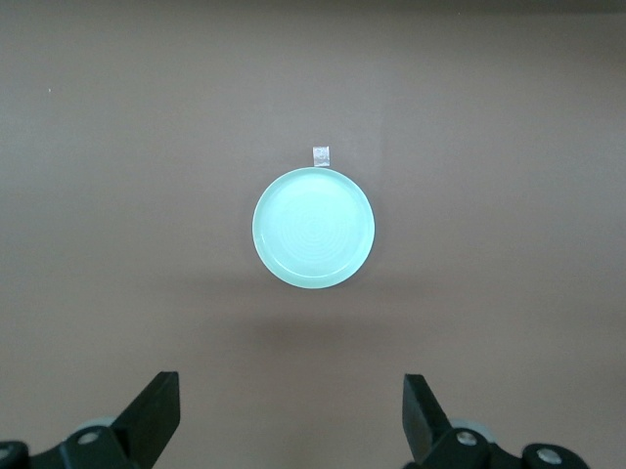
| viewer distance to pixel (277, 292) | 60.8 cm |
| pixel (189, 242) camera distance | 60.1 cm |
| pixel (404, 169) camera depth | 58.6 cm |
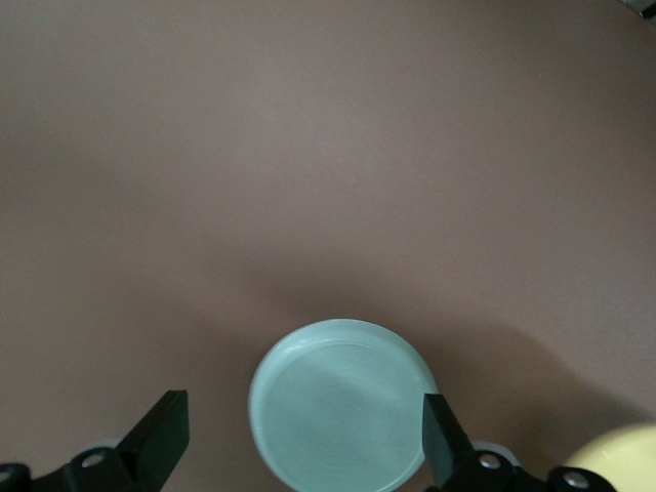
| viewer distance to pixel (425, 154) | 36.0 cm |
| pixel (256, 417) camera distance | 37.0 cm |
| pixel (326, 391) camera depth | 36.4 cm |
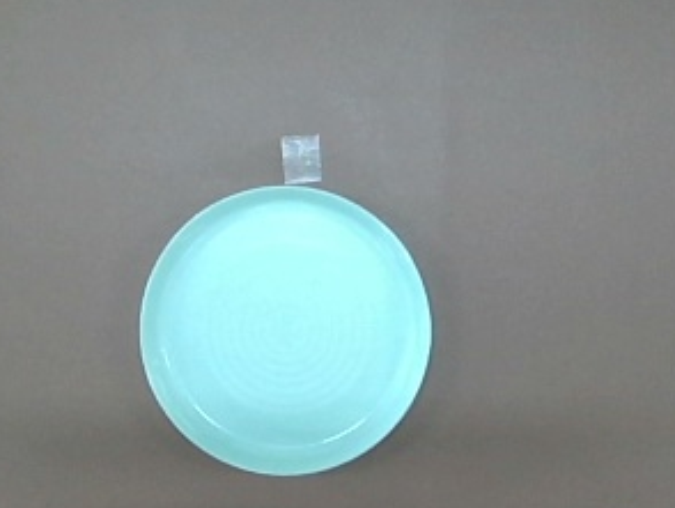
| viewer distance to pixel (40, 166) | 58.0 cm |
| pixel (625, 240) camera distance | 58.8 cm |
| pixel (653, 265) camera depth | 58.9 cm |
